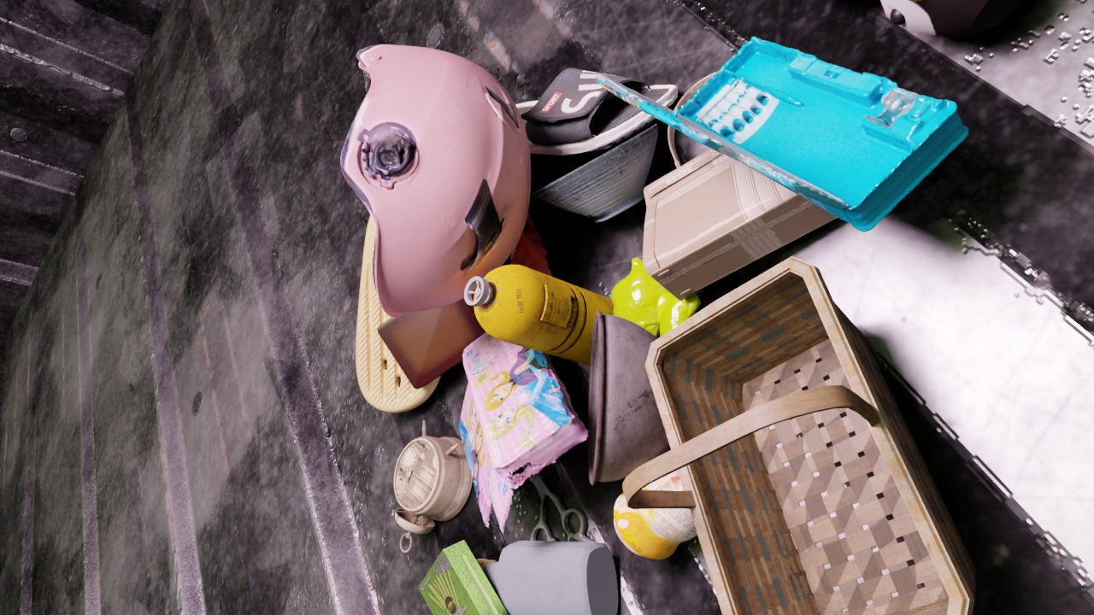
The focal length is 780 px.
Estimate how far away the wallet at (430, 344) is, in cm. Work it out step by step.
Edges: (395, 359), (473, 309)
Physical size across the line of sight ~ 10.5 cm
Size in pixels = sqrt((473 - 395)**2 + (359 - 309)**2) = 93 px
Distance from the camera = focal length * physical size / size in pixels = 780 * 10.5 / 93 = 88.1 cm
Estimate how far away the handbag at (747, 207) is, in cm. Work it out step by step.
Edges: (667, 127), (834, 219)
Physical size across the line of sight ~ 16.4 cm
Size in pixels = sqrt((834 - 667)**2 + (219 - 127)**2) = 191 px
Distance from the camera = focal length * physical size / size in pixels = 780 * 16.4 / 191 = 67.0 cm
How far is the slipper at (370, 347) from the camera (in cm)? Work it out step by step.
Edges: (366, 224), (435, 390)
Physical size across the line of sight ~ 21.6 cm
Size in pixels = sqrt((435 - 366)**2 + (390 - 224)**2) = 180 px
Distance from the camera = focal length * physical size / size in pixels = 780 * 21.6 / 180 = 93.6 cm
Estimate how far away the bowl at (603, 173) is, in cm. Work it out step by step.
Edges: (533, 193), (654, 155)
Physical size across the line of sight ~ 12.3 cm
Size in pixels = sqrt((654 - 533)**2 + (193 - 155)**2) = 127 px
Distance from the camera = focal length * physical size / size in pixels = 780 * 12.3 / 127 = 75.5 cm
